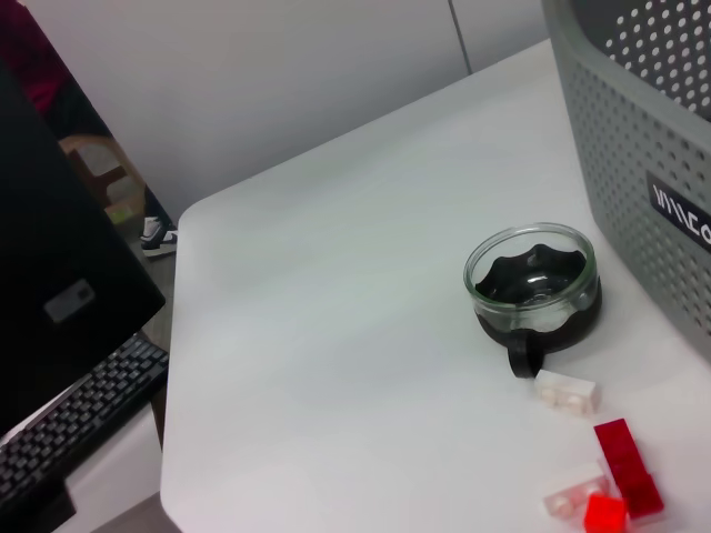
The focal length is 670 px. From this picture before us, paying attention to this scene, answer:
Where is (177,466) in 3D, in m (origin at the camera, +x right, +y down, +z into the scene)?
(-0.119, 0.127, 0.437)

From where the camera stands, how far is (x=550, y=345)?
1.274 ft

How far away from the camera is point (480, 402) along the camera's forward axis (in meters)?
0.385

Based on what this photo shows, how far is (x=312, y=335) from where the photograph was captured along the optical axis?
0.487m

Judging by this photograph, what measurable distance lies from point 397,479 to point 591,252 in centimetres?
16.6

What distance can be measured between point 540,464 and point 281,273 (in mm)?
288

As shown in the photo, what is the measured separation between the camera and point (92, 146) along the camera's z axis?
2327mm

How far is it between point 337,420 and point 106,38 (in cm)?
47.5

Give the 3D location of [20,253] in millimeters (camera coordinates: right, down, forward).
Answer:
(-331, -17, 658)

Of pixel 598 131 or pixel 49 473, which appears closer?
pixel 598 131

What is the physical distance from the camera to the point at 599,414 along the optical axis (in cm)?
35.1

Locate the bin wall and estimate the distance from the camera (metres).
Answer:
(644, 100), 0.275 metres

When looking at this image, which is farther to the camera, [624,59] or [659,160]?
[624,59]

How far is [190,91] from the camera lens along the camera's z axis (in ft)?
2.350

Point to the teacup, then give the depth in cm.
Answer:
(534, 281), 43.0 cm

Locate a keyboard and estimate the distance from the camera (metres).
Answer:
(68, 421), 0.811 metres

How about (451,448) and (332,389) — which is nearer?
(451,448)

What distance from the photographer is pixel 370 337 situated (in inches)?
18.21

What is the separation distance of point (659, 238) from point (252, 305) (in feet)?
1.044

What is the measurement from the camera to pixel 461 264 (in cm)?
48.4
